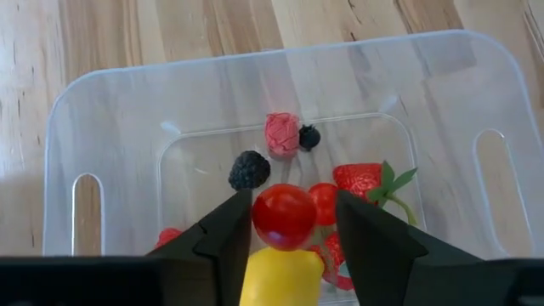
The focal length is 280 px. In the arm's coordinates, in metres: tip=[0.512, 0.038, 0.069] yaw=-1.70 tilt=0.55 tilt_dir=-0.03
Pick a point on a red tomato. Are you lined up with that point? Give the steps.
Red tomato: at (284, 212)
Where the gripper would land: (299, 203)
Gap right in the image ≈ -0.006 m
Gap up in the image ≈ -0.004 m
Image right, in the arm's axes = (cos(yaw), sin(yaw)) = (cos(-1.70), sin(-1.70)) = (-0.129, -0.992)
Image up, in the arm's axes = (-sin(yaw), cos(yaw)) = (0.992, -0.129)
Move = gap right · image right + gap up · image up = -0.006 · (-0.129, -0.992) + (-0.004) · (0.992, -0.129) = (-0.003, 0.006) m
Goal = tip + move = (0.512, 0.038) + (-0.003, 0.006) = (0.509, 0.044) m
Distance to move = √((-0.003)² + 0.006²) = 0.007 m
Lined up (within 0.02 m)? 0.007 < 0.02, so yes
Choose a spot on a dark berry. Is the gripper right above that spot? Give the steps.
Dark berry: at (250, 171)
Where the gripper would land: (299, 203)
Gap right in the image ≈ -0.027 m
Gap up in the image ≈ 0.020 m
Image right, in the arm's axes = (cos(yaw), sin(yaw)) = (cos(-1.70), sin(-1.70)) = (-0.129, -0.992)
Image up, in the arm's axes = (-sin(yaw), cos(yaw)) = (0.992, -0.129)
Move = gap right · image right + gap up · image up = -0.027 · (-0.129, -0.992) + 0.020 · (0.992, -0.129) = (0.023, 0.024) m
Goal = tip + move = (0.512, 0.038) + (0.023, 0.024) = (0.535, 0.062) m
Distance to move = √(0.023² + 0.024²) = 0.033 m
Lined up (within 0.02 m)? 0.033 ≥ 0.02, so no
